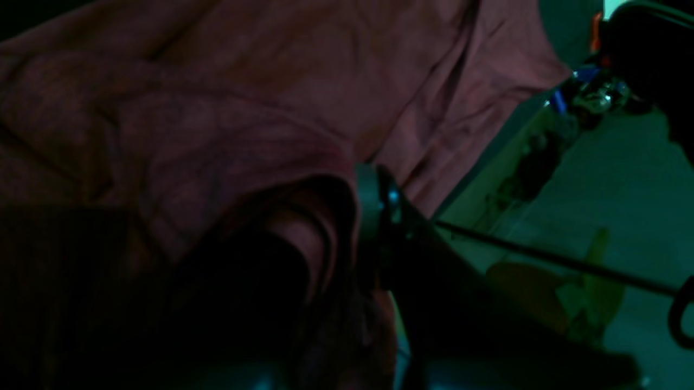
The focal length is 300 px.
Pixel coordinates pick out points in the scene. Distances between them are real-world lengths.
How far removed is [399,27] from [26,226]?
0.627 feet

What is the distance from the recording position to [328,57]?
152 mm

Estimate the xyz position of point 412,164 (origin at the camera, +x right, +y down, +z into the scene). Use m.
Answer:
(0.041, -0.023, 0.202)

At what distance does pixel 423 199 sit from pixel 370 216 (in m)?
0.135

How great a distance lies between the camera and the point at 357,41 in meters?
0.160

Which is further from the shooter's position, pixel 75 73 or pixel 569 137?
pixel 569 137

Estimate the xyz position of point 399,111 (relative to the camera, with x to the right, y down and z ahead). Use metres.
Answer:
(0.030, -0.055, 0.187)

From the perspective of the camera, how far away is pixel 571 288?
1.223 metres

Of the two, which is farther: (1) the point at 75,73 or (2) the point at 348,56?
(2) the point at 348,56

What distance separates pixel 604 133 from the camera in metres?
3.543

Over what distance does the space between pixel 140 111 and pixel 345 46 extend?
10.4 centimetres

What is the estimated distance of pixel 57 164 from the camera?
8.7 cm

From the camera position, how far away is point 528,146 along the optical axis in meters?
2.780

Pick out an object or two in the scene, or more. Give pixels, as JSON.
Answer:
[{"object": "fabric", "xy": [217, 108]}]

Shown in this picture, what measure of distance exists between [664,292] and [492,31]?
1.687 feet

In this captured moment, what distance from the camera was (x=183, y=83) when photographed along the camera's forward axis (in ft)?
0.334

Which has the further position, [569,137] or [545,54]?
[569,137]

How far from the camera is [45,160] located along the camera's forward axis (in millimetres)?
86
